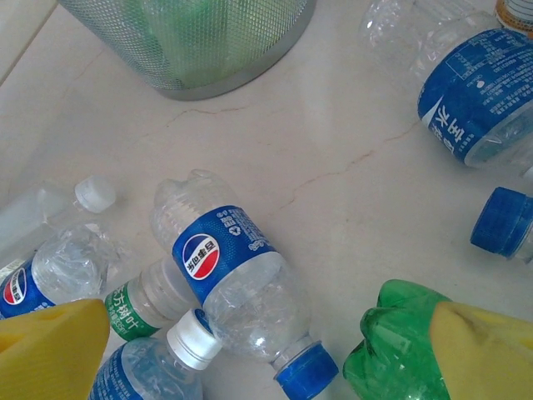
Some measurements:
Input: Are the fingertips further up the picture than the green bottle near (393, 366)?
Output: yes
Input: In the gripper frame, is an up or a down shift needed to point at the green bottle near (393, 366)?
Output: down
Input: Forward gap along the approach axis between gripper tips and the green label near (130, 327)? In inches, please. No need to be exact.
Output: 3
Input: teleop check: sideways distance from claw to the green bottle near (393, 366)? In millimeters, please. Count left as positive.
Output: -53
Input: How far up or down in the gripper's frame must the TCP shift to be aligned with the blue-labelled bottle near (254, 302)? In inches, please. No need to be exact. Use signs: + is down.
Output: 2
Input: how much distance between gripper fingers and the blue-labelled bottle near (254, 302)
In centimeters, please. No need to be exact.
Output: 8
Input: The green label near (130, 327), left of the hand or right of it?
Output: left
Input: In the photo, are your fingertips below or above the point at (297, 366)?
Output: above
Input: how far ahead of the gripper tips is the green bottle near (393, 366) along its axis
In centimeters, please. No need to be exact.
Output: 2
